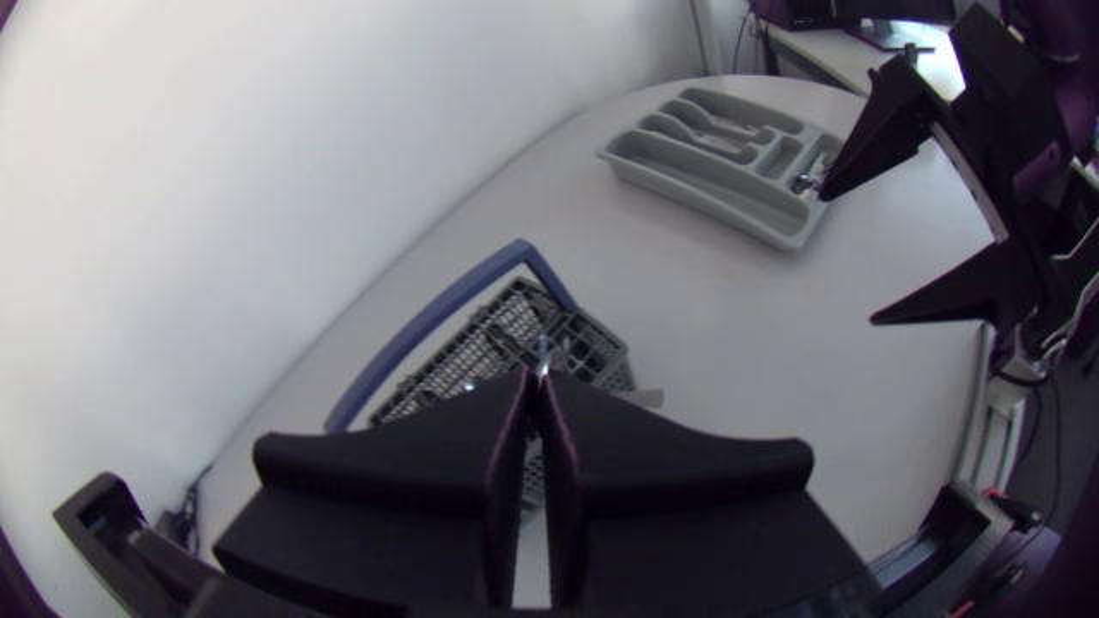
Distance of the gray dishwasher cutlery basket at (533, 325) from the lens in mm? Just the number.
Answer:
347
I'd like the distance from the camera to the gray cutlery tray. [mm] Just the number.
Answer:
526
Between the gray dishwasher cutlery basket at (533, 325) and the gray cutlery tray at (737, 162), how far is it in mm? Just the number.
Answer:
427
